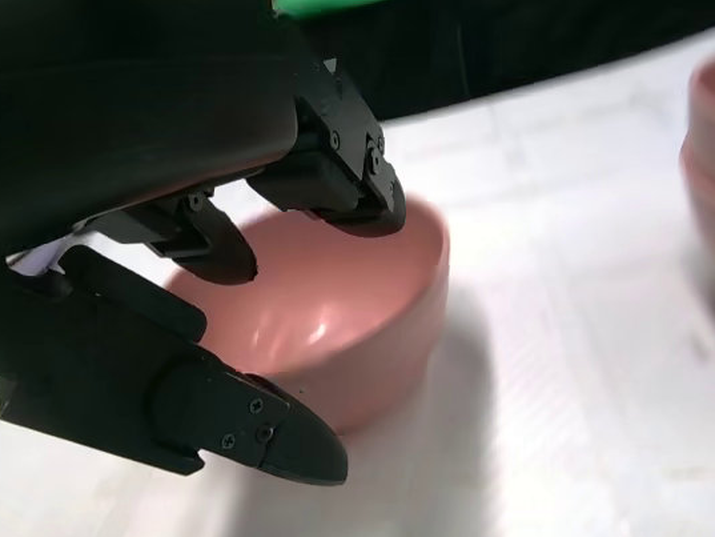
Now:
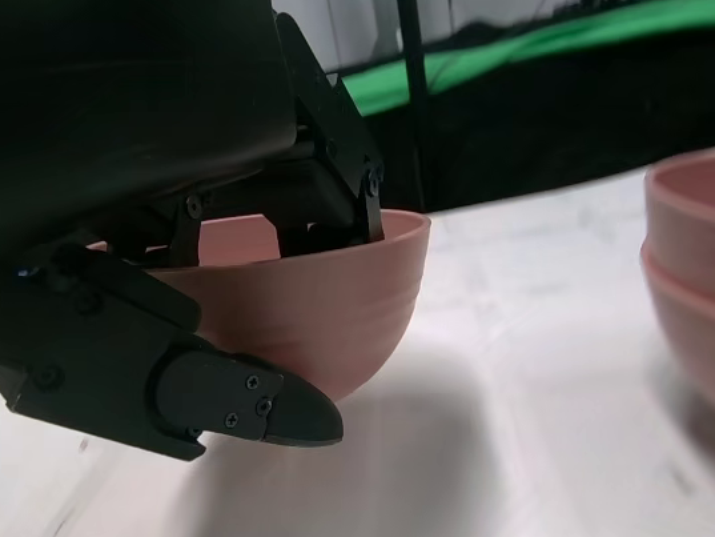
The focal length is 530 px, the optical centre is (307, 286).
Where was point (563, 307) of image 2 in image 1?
[603, 194]
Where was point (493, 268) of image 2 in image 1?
[536, 157]
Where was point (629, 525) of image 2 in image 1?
[643, 386]
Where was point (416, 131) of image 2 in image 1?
[456, 5]
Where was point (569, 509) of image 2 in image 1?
[593, 376]
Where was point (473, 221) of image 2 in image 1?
[517, 107]
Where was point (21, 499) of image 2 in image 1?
hidden
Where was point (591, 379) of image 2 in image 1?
[624, 263]
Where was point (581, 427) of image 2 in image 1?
[610, 307]
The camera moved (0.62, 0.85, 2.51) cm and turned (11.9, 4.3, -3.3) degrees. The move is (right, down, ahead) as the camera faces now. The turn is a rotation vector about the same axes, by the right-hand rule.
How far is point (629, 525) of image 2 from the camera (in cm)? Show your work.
Same point in image 1: (643, 386)
Lens distortion: small
With the camera's turn undone = (643, 386) rotated by (-11.9, -4.3, 3.3) degrees = (600, 518)
Parallax in x = 600 - 629 = -29 px
Pixels from centre = 600 - 307 = 293 px
Depth = (focal length * move right - pixels from centre * move ahead) / parallax = (530 * 0.62 - 293 * 2.51) / (-29) = (328.6 - 735.43) / (-29) = -406.83 / (-29) = 14.0 cm
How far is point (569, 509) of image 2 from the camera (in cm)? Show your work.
Same point in image 1: (593, 376)
Lens distortion: small
With the camera's turn undone = (593, 376) rotated by (-11.9, -4.3, 3.3) degrees = (550, 505)
Parallax in x = 550 - 569 = -19 px
Pixels from centre = 550 - 307 = 243 px
Depth = (focal length * move right - pixels from centre * move ahead) / parallax = (530 * 0.62 - 243 * 2.51) / (-19) = (328.6 - 609.93) / (-19) = -281.33 / (-19) = 14.8 cm
